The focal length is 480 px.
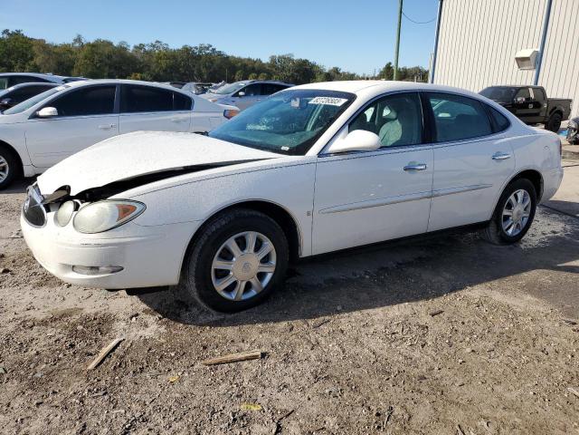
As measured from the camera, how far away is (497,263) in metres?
4.57

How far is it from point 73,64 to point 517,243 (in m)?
62.5

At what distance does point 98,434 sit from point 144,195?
4.38ft

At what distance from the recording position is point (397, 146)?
392 cm

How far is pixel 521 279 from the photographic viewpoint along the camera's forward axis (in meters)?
4.19

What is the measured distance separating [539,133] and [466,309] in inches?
97.2

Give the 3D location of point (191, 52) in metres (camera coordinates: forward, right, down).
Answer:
(79.31, -16.19, -27.23)

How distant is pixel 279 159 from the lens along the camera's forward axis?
3379mm

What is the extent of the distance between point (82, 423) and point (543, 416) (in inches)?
89.0

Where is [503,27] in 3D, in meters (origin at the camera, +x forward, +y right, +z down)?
(22.52, 10.02, -8.87)

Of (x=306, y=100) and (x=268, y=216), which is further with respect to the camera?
(x=306, y=100)

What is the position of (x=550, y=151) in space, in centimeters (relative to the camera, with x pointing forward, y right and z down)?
(508, 276, -69)

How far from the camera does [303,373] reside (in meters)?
2.72

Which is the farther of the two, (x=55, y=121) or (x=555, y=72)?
(x=555, y=72)

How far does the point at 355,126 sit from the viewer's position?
12.2 ft

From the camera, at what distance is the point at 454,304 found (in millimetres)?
3639

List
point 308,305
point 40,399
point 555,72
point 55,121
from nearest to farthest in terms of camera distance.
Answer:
point 40,399 → point 308,305 → point 55,121 → point 555,72

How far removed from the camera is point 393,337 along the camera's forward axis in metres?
3.15

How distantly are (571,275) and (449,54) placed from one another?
24.0m

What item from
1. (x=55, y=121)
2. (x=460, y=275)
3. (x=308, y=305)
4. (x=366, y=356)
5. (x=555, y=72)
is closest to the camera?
(x=366, y=356)

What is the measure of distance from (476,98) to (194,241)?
315 cm

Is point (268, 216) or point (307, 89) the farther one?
point (307, 89)

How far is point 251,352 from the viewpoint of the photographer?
289 cm
